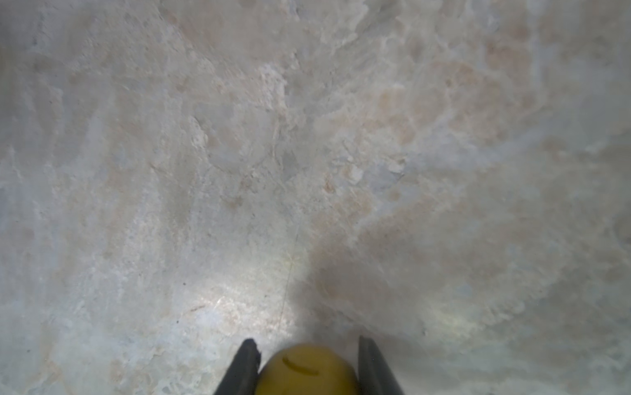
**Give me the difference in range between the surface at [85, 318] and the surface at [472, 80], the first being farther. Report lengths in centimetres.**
3.2 centimetres

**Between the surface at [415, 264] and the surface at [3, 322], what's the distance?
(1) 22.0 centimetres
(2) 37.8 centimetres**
1

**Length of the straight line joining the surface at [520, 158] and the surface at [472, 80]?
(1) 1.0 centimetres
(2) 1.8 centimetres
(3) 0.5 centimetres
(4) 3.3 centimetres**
4

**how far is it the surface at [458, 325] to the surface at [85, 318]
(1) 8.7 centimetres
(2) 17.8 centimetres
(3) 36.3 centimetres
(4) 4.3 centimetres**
2

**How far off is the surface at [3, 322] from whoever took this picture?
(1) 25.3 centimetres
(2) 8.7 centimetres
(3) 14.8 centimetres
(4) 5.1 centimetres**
3

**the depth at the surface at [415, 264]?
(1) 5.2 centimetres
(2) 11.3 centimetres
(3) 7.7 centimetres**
2

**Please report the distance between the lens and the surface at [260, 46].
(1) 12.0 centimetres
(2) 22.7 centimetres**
1

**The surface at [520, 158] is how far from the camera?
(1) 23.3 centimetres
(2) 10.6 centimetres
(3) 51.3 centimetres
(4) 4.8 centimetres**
2

